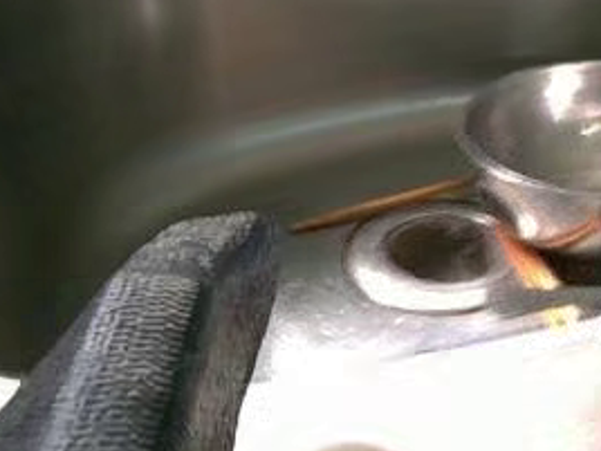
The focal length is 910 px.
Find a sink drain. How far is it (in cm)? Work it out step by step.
Pixel: (431, 259)
Edge pixels: (346, 259), (503, 259)
Size in pixels = 503 - 346 = 157 px
Real size ≈ 8.8 cm
Depth = focal length × real size / size in pixels = 910 × 8.8 / 157 = 51.0 cm
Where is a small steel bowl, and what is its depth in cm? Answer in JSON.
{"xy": [599, 158], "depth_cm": 52.1}
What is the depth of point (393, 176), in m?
0.571
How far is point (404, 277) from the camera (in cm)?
50.0
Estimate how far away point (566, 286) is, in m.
0.478
